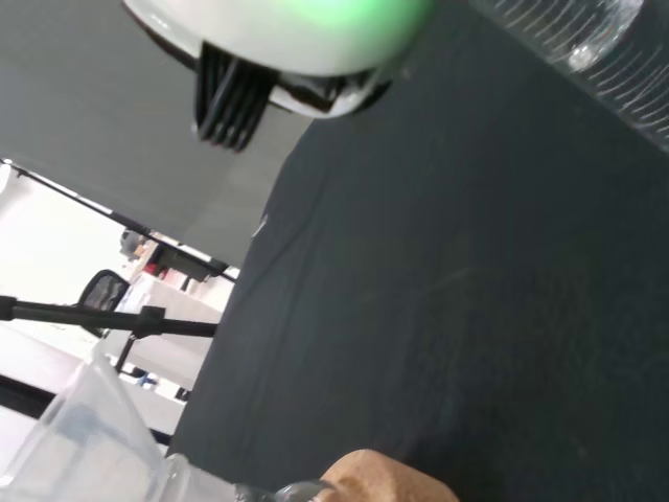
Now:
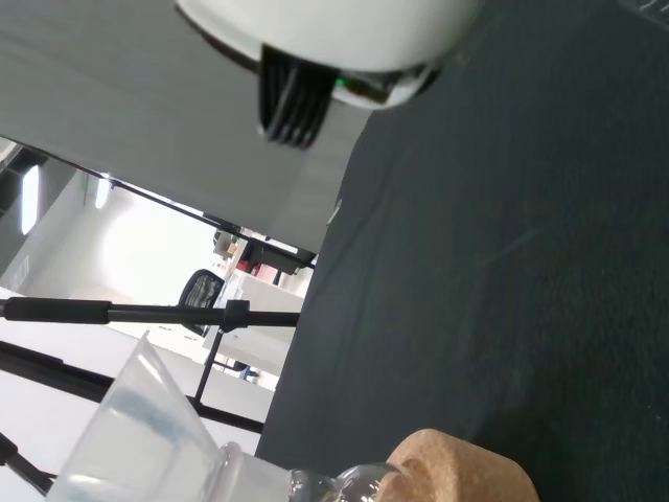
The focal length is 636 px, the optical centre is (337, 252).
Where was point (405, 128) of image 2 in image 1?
[341, 152]
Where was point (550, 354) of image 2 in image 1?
[482, 385]
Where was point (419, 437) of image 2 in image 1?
[356, 457]
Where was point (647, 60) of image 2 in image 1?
[584, 125]
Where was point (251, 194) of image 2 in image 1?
[169, 197]
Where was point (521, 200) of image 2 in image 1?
[458, 238]
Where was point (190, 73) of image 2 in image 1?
[119, 68]
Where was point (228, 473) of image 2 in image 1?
[176, 485]
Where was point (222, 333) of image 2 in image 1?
[133, 339]
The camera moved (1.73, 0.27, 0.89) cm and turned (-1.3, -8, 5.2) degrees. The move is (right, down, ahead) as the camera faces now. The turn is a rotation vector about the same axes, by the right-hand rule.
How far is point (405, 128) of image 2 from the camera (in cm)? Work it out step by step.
Same point in image 1: (341, 152)
Lens distortion: small
Corrected for the turn = (341, 152) rotated by (1.3, 8, -5.2) degrees = (421, 132)
Disparity in x = 421 - 405 = 16 px
Pixels from centre = 421 - 337 = 84 px
Depth = (focal length * move right - pixels from centre * move ahead) / disparity = (636 * 1.73 - 84 * 0.89) / 16 = (1100.28 - 74.76) / 16 = 1025.52 / 16 = 64.1 cm
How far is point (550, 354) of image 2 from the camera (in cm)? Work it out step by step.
Same point in image 1: (482, 385)
Lens distortion: small
Corrected for the turn = (482, 385) rotated by (1.3, 8, -5.2) degrees = (590, 357)
Disparity in x = 590 - 550 = 40 px
Pixels from centre = 590 - 337 = 253 px
Depth = (focal length * move right - pixels from centre * move ahead) / disparity = (636 * 1.73 - 253 * 0.89) / 40 = (1100.28 - 225.17) / 40 = 875.11 / 40 = 21.9 cm
